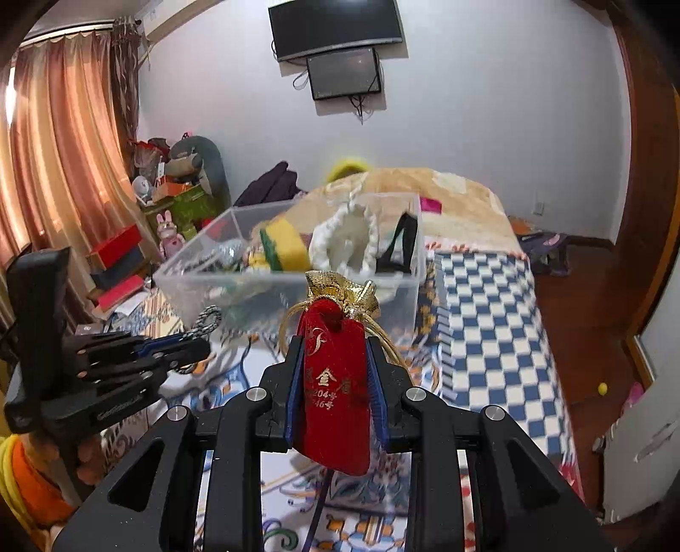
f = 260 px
what depth is the red velvet pouch @ [334, 382] at
(in centimeters)

9.3 cm.

What is the true 3D distance from the monitor @ [340, 71] to the blue-white checkered blanket @ [488, 339] (centimeters)?

150.4 cm.

Estimate the camera's range to the beige quilt @ [459, 204]. (in centimeters)

69.6 cm.

Depth reading at the bin @ [204, 263] (centimeters)?

24.6 cm.

Guess how far the monitor @ [340, 71] is from the lens. (in centimeters)

109.9 cm.

From where this photo was taken, how far away is the spot at pixel [157, 344] (centimeters)?

16.5 cm.

How much more distant from the viewpoint is the spot at pixel [357, 238] than the blue-white checkered blanket @ [488, 339] (centimeters)?

4.4 cm.

What's the camera's distance to the spot at pixel [394, 66] (centimeters)?

106.8 cm.

